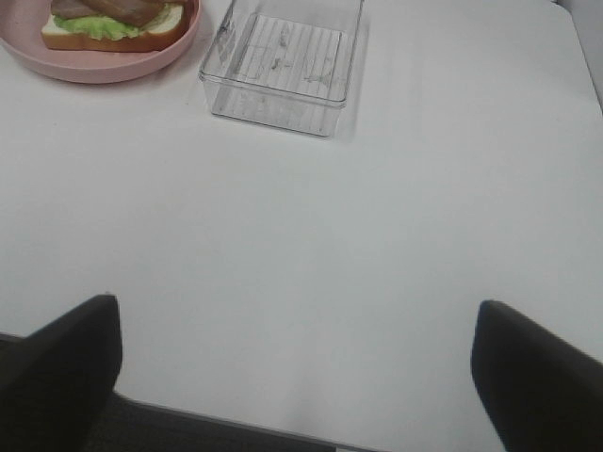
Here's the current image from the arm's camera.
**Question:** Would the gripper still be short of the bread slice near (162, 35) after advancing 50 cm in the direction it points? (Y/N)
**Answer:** N

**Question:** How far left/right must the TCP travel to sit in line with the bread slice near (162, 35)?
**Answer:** Left by 13.0 cm

